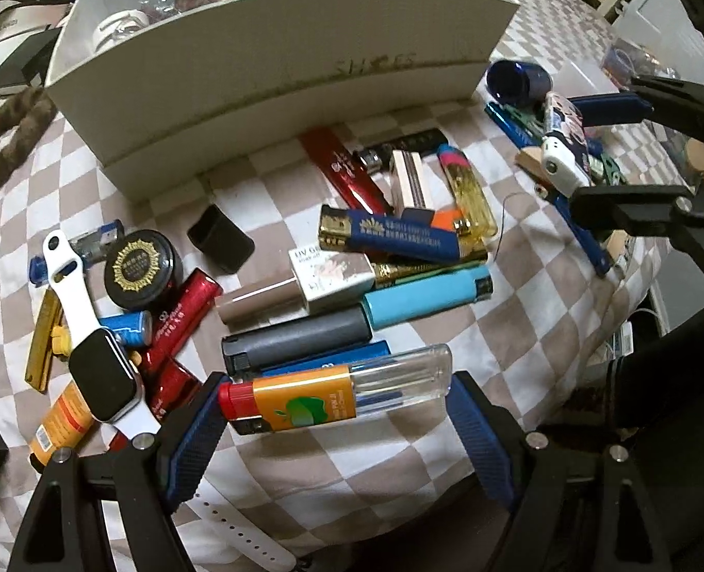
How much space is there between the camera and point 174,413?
3.20 inches

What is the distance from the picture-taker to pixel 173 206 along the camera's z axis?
0.547 feet

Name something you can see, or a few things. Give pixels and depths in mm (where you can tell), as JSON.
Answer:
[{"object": "light blue lighter", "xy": [425, 296], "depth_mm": 166}, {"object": "round black tin", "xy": [141, 268], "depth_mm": 134}, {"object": "white-strapped smartwatch", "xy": [99, 350], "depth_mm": 116}, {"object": "long red lighter", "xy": [345, 170], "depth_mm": 182}, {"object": "orange-labelled clear lighter", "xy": [334, 394]}, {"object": "grey lighter", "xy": [296, 341], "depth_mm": 147}]

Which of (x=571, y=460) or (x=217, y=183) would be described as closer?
(x=571, y=460)

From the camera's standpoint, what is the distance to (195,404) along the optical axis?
0.087m

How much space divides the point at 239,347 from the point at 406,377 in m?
0.080

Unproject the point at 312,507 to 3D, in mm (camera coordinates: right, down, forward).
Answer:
(-20, 118, 139)

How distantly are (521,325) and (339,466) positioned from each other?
139mm

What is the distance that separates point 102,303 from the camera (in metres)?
0.141

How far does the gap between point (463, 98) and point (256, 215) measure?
0.206 m

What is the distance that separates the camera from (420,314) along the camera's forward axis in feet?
0.544

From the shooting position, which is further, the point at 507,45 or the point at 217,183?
the point at 507,45

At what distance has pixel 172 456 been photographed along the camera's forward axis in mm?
64

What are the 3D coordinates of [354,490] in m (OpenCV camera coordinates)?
(0.002, 0.110, 0.145)

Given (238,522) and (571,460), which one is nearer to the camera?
(571,460)

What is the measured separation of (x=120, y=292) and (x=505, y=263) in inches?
8.91

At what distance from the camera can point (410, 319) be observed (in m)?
0.167

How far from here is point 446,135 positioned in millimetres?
216
